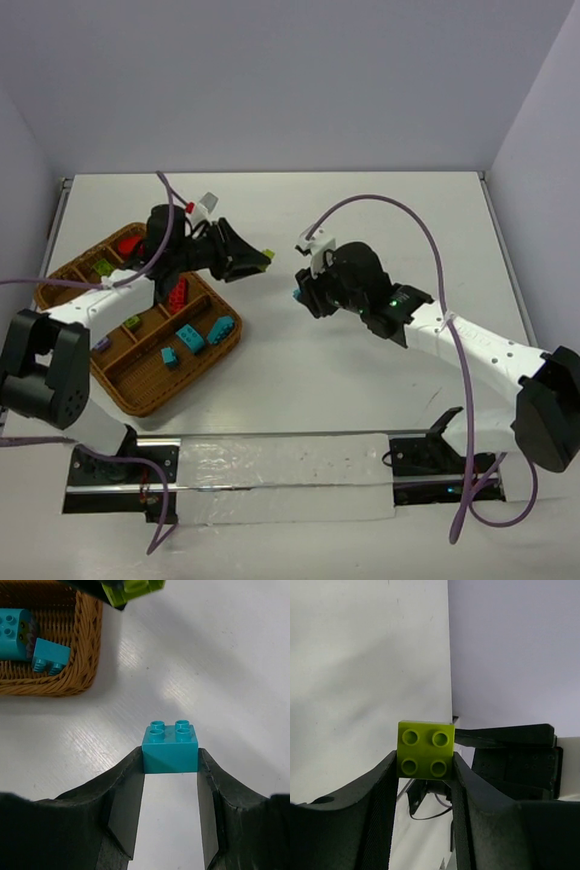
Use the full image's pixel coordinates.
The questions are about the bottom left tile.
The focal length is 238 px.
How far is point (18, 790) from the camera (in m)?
0.289
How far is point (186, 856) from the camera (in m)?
0.276
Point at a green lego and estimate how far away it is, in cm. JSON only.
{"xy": [132, 588], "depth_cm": 12.5}
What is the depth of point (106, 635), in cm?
31.1
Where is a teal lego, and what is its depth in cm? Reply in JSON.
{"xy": [170, 748], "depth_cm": 13.5}
